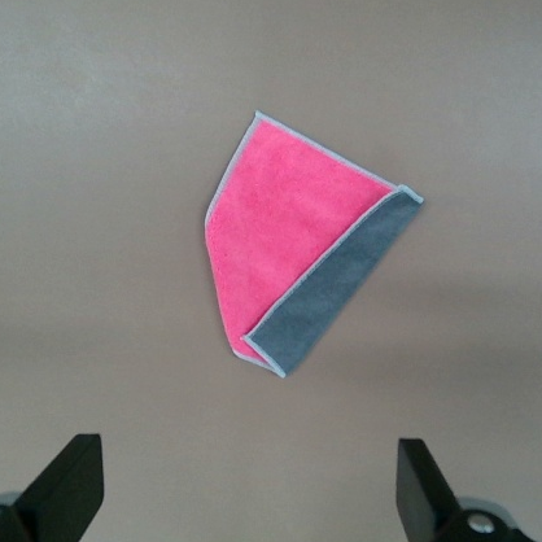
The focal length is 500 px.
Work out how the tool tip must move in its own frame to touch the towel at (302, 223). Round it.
0.03 metres right, 0.06 metres up and 0.38 metres forward
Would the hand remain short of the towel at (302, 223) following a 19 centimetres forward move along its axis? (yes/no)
Yes
